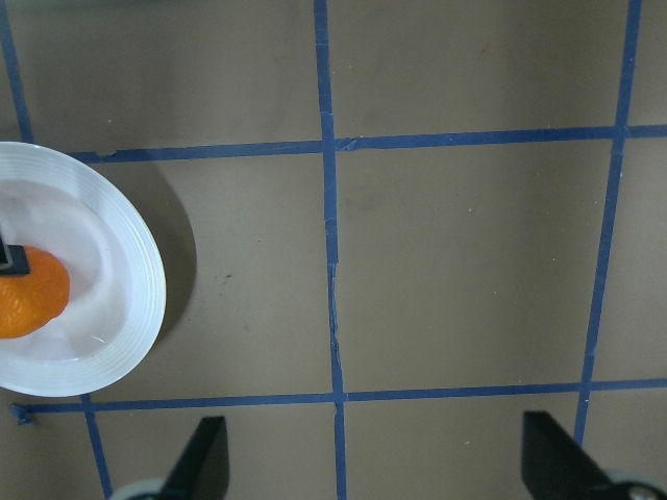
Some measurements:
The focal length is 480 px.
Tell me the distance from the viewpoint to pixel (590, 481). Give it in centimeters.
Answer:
11.0
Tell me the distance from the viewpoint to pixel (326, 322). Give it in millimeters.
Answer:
443
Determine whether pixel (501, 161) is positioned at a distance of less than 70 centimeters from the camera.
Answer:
yes
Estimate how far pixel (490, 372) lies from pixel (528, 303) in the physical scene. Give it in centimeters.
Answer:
7.7
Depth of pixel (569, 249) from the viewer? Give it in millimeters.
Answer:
421
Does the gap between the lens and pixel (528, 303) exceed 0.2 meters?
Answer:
yes
